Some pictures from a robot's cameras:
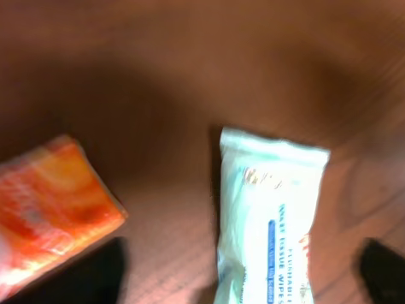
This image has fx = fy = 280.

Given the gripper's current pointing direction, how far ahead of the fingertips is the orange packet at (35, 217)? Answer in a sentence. The gripper's remaining advance to be level with the orange packet at (35, 217) is 1.5 inches.
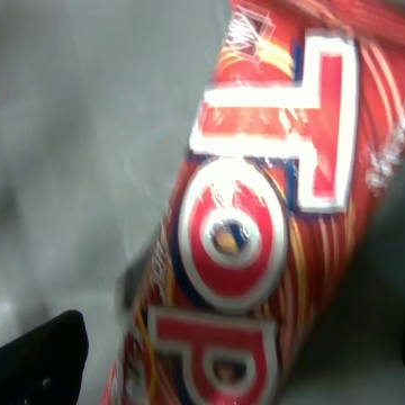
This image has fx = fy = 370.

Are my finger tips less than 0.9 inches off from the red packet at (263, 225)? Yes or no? no
